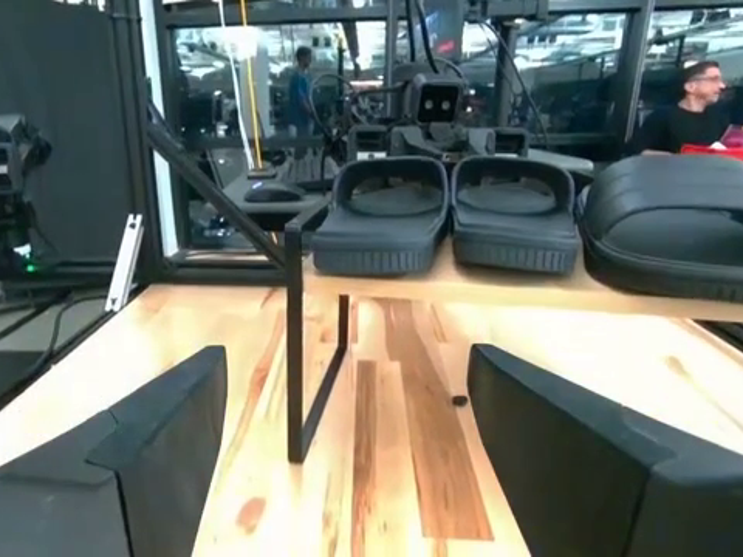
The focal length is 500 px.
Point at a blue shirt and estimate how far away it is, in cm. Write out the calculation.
Location: (299, 118)
Edge pixels: (300, 71), (300, 126)
Size in the image = 126 - 71 = 55 px
Actual size: about 36.0 cm
Depth = focal length * actual size / size in the image = 500 * 36.0 / 55 = 327.3 cm
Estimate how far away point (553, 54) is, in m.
3.189
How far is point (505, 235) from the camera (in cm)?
31.4
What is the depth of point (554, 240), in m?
0.306
